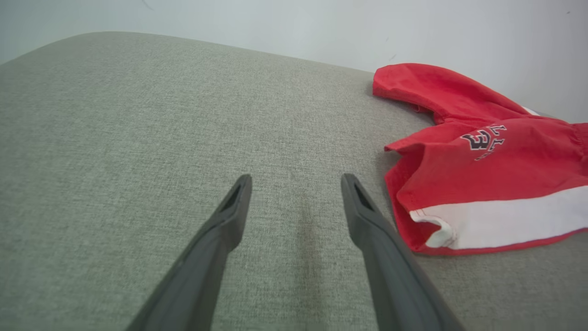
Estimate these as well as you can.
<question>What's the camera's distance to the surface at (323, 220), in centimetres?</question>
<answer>It's roughly 14.1 centimetres from the lens.</answer>
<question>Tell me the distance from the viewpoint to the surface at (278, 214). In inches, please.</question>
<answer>I'd estimate 5.5 inches.</answer>
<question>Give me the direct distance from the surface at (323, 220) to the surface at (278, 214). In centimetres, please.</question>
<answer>Close to 2.9 centimetres.</answer>
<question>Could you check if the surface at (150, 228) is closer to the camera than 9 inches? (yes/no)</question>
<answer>yes</answer>
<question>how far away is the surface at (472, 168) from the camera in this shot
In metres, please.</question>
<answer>Maybe 0.174 metres.</answer>
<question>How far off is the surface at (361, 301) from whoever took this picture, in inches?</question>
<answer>4.6 inches from the camera.</answer>
